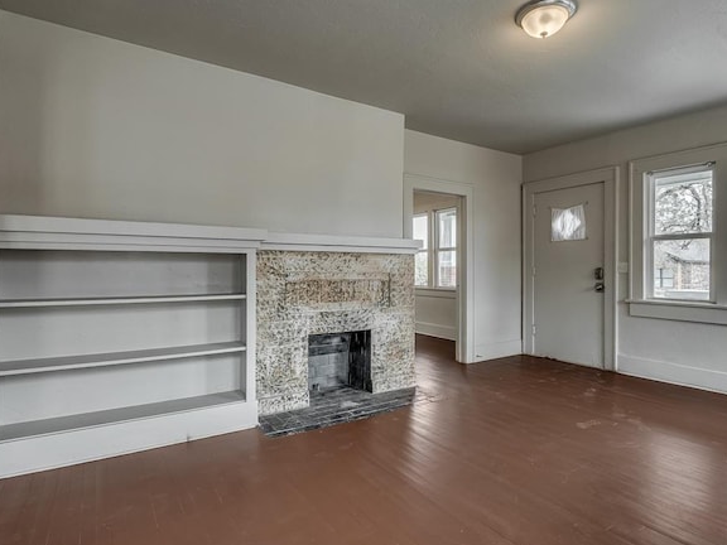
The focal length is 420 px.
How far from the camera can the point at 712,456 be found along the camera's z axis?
9.14 ft

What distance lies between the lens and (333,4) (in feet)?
8.04

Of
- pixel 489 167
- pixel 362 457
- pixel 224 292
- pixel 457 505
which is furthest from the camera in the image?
pixel 489 167

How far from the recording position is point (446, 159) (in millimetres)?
5066

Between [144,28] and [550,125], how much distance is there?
396cm

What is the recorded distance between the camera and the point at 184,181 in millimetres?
3061

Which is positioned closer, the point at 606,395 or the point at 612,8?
the point at 612,8

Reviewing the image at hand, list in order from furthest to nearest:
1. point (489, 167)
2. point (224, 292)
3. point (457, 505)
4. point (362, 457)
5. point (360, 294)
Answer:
point (489, 167), point (360, 294), point (224, 292), point (362, 457), point (457, 505)

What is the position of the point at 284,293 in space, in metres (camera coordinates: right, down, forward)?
(-0.65, 0.17, 3.40)

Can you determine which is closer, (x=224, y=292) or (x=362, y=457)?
(x=362, y=457)

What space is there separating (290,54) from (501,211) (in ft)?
11.9

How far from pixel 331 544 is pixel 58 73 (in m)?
3.18

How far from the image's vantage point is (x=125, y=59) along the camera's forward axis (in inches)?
112

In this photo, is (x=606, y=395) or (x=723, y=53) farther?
(x=606, y=395)

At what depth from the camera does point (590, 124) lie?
457cm

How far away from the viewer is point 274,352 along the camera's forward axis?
335 cm

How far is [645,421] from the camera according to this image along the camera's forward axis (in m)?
3.37

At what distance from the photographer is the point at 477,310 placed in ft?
17.7

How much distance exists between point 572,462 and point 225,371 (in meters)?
2.46

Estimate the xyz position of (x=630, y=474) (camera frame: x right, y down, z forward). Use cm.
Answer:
(153, 116, 251)

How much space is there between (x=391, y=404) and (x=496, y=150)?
365cm

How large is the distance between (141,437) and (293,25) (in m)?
2.83

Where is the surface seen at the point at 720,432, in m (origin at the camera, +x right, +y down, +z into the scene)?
(2.58, 1.15, 3.19)
